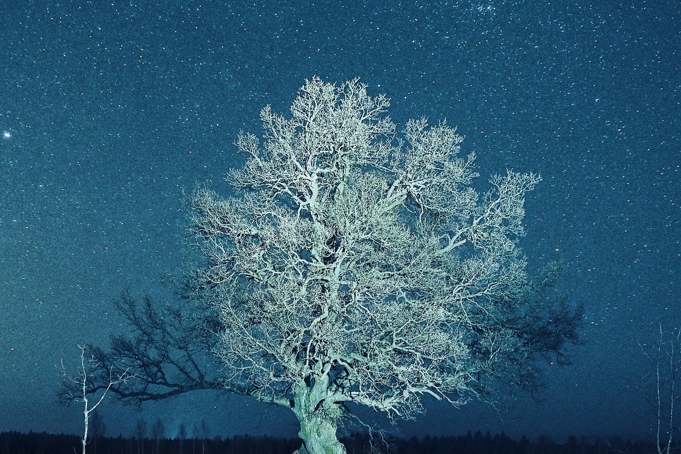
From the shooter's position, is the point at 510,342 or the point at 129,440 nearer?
the point at 510,342

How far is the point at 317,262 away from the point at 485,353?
5.87 m

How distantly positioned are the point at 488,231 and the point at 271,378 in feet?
23.9

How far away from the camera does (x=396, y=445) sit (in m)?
21.8

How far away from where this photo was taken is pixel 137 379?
22942 mm

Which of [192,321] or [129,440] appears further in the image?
[129,440]

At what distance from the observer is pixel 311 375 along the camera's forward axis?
20734 millimetres

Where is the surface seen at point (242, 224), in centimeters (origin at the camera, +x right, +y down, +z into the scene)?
(-266, -7, 2066)

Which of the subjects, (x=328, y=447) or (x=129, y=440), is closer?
(x=328, y=447)

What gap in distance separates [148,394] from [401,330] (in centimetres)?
857

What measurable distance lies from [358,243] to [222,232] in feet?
13.4

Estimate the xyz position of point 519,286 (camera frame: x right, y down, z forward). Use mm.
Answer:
(4961, 1652, 21512)

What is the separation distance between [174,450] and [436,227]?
112 ft

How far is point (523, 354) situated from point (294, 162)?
868 cm

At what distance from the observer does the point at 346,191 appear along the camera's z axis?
65.8ft

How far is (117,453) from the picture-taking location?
4354 centimetres

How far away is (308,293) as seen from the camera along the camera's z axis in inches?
801

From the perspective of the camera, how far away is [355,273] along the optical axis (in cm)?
1968

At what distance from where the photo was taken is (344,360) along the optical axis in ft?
66.1

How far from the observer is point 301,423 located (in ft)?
68.1

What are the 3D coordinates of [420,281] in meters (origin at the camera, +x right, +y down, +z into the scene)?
(2.07, 1.40, 20.06)
